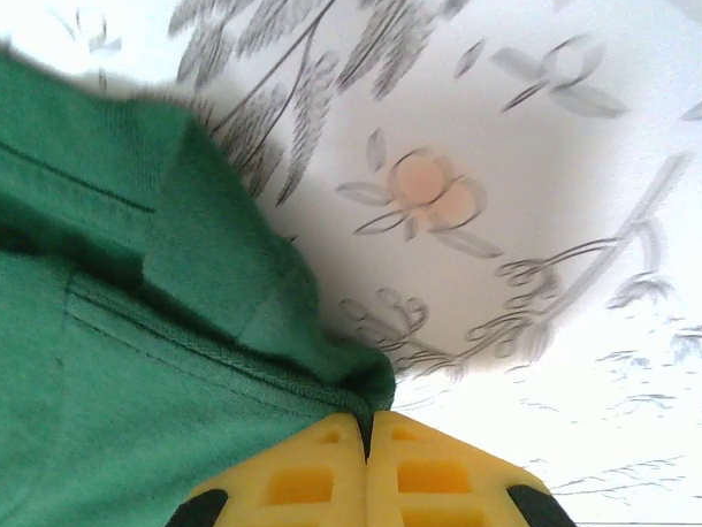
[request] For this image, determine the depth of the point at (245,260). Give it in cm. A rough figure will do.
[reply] About 9 cm from the camera.
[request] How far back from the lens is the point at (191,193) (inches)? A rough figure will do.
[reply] Somewhere near 3 in.
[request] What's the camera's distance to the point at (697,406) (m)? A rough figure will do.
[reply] The depth is 0.09 m.
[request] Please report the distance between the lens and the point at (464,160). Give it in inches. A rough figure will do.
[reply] Its depth is about 3 in.
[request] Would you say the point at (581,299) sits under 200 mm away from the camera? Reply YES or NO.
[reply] YES.
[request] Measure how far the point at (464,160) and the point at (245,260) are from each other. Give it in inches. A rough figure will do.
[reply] About 2 in.
